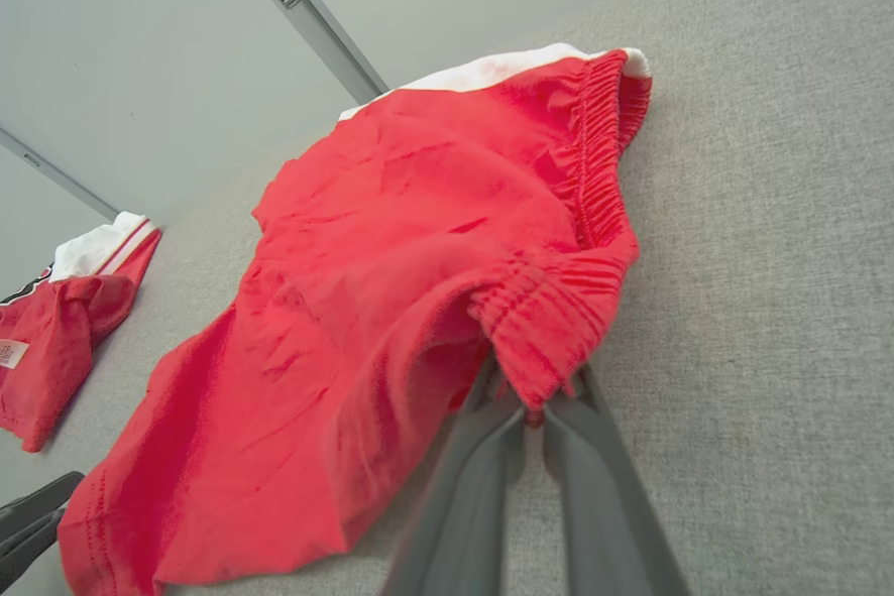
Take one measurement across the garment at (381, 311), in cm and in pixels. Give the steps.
Real size ≈ 32.1 cm
Edge pixels: (69, 584), (649, 78)
Apparent size = sqrt((649 - 69)^2 + (584 - 78)^2) = 770 px
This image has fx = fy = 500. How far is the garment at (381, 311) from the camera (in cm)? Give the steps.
Distance from the camera = focal length * real size / apparent size = 500 * 32.1 / 770 = 20.8 cm
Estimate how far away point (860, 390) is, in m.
0.115
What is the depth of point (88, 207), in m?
1.129
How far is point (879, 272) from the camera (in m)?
0.128
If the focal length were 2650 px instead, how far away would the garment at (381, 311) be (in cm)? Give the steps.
Distance from the camera = focal length * real size / apparent size = 2650 * 32.1 / 770 = 110.5 cm
